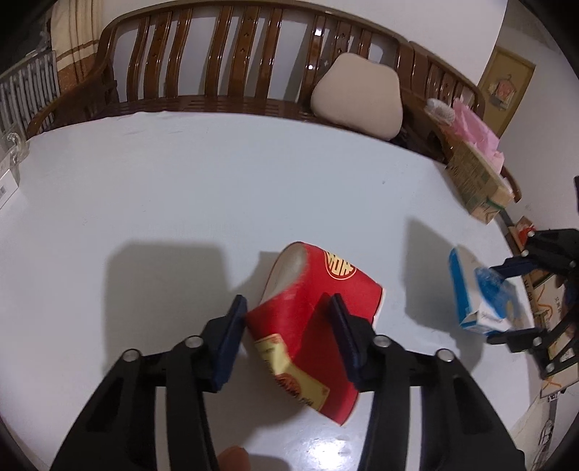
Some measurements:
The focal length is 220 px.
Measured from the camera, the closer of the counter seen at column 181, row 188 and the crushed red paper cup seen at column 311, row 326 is the crushed red paper cup.
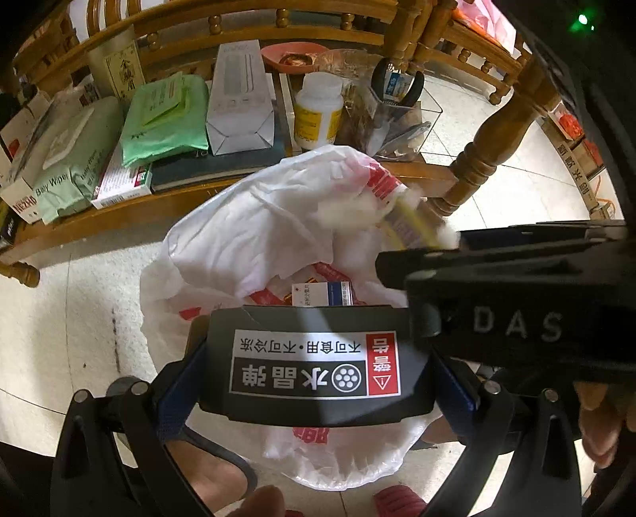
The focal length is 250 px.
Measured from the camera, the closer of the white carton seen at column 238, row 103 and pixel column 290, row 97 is the white carton seen at column 238, row 103.
